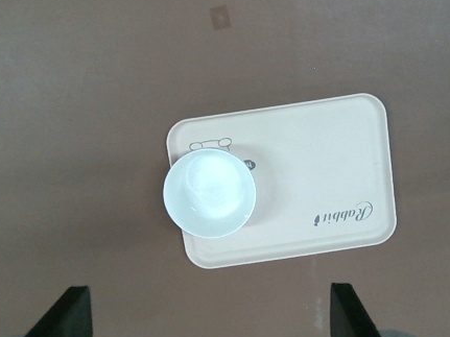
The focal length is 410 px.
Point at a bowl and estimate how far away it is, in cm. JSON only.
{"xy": [208, 193], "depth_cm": 56.2}
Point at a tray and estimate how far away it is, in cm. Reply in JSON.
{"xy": [339, 166], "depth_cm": 57.2}
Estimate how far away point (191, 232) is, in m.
0.533
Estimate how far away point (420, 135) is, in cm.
56.8
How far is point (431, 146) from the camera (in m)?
0.571
